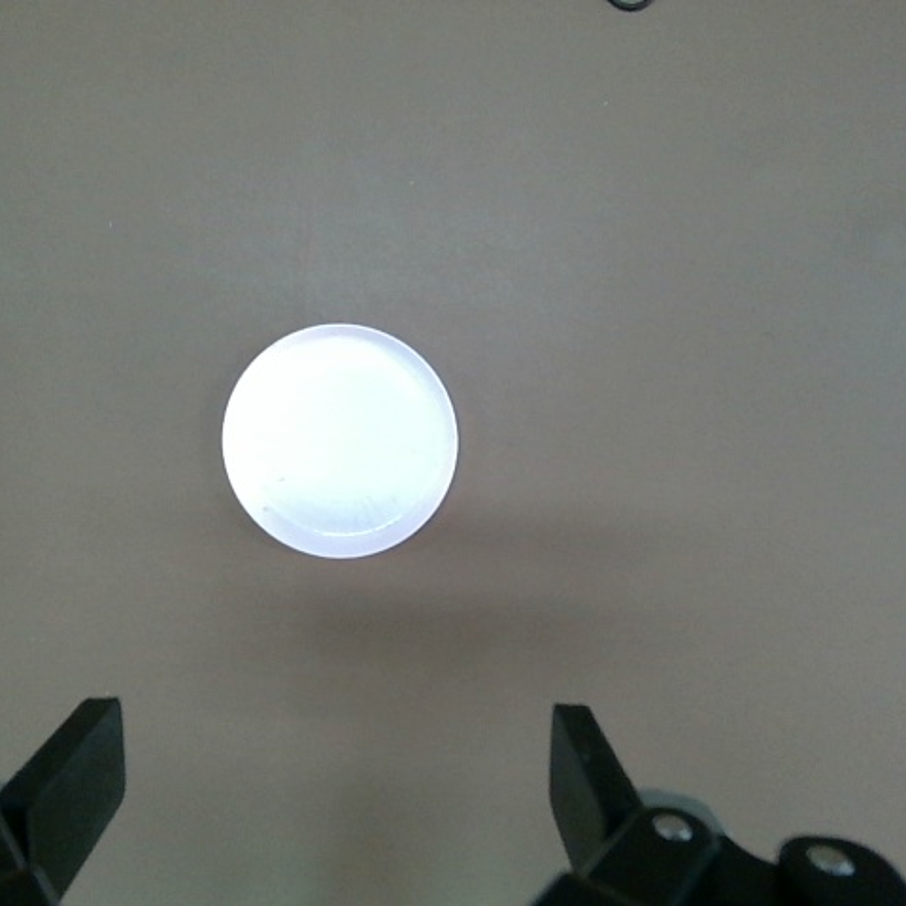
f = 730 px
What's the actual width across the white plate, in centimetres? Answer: Roughly 18.5 centimetres
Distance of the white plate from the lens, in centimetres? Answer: Roughly 58.4 centimetres
